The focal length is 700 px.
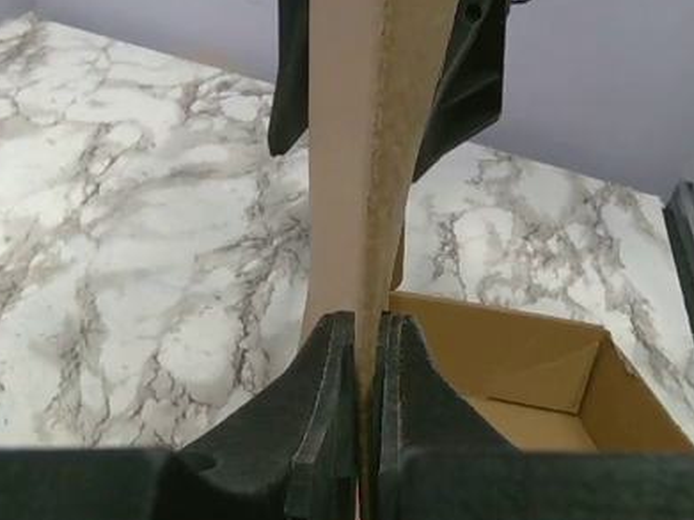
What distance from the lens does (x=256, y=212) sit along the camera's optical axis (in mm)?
554

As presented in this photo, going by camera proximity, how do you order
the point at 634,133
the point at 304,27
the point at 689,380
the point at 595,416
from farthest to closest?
the point at 634,133 → the point at 689,380 → the point at 595,416 → the point at 304,27

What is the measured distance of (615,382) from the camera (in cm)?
39.1

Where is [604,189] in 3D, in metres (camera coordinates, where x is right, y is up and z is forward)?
(0.266, 0.073, 0.699)

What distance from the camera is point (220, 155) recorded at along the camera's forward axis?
0.613m

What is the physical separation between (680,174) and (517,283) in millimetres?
312

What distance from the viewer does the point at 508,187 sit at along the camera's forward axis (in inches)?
26.04

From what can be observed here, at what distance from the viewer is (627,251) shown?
0.610 metres

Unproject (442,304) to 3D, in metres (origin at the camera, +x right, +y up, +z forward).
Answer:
(0.056, -0.025, 0.400)

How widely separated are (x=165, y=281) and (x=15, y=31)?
16.90 inches

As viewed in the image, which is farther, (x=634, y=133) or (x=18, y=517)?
(x=634, y=133)

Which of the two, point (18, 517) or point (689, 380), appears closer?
point (18, 517)

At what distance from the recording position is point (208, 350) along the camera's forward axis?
430 mm

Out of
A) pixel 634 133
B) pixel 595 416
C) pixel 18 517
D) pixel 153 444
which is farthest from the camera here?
pixel 634 133

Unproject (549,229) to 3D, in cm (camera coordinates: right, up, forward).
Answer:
(18.2, 2.7, 61.4)

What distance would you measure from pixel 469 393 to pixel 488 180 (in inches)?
11.81

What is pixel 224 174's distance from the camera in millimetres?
588

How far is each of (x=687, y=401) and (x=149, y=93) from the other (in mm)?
543

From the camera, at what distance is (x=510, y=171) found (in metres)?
0.690

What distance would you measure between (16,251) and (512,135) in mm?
496

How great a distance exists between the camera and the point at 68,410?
37.9cm

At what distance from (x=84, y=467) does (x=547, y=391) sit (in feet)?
1.353

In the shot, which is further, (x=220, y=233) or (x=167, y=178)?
(x=167, y=178)
